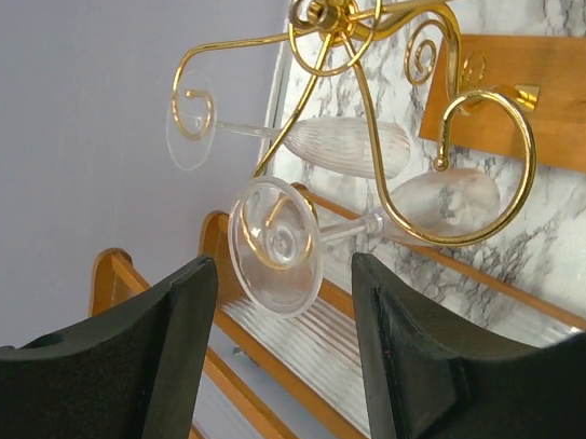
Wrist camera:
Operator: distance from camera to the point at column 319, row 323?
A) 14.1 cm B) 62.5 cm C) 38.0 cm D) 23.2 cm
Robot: B) 62.5 cm
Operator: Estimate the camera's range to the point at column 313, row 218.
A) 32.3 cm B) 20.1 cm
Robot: B) 20.1 cm
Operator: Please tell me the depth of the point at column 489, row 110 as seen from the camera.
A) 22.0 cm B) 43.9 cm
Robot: B) 43.9 cm
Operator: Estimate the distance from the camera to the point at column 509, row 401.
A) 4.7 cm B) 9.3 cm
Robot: A) 4.7 cm
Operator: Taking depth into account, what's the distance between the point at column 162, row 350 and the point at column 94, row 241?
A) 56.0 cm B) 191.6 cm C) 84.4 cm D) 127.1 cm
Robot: A) 56.0 cm
